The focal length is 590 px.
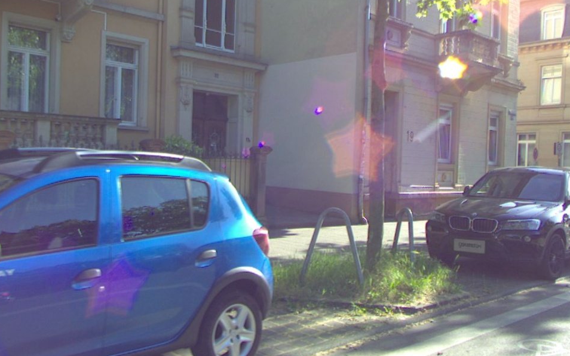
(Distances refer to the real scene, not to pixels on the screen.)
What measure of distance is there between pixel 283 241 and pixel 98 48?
6.92m

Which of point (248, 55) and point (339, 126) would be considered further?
point (248, 55)

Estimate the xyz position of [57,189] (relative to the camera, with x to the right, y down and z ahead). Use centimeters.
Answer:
(-170, 8, 424)

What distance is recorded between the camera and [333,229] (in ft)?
44.9

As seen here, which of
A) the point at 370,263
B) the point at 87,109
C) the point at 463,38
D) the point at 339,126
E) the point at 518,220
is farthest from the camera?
the point at 463,38

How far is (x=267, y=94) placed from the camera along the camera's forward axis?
18.1 metres

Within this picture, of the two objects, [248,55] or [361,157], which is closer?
[361,157]

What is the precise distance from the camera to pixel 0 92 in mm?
12458

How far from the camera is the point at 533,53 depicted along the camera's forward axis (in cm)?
3531

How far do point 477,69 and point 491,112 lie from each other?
2.48 meters

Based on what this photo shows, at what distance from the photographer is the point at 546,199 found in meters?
9.80

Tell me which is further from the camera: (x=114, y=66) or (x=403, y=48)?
(x=403, y=48)

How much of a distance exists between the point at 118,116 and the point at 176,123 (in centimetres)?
164

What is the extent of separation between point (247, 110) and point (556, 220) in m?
10.1

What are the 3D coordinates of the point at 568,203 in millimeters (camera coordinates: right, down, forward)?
(4251, 378, 9820)

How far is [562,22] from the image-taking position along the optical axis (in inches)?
1354

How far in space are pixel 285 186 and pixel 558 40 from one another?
76.5 ft

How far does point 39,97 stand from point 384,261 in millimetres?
9848

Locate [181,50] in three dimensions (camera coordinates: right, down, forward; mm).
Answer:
(-2762, -3276, 15575)

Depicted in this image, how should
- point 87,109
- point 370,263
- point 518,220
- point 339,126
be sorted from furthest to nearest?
point 339,126 → point 87,109 → point 518,220 → point 370,263

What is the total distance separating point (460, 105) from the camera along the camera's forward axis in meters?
19.9

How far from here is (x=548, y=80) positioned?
35.1 m

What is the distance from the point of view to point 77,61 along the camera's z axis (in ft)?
45.6
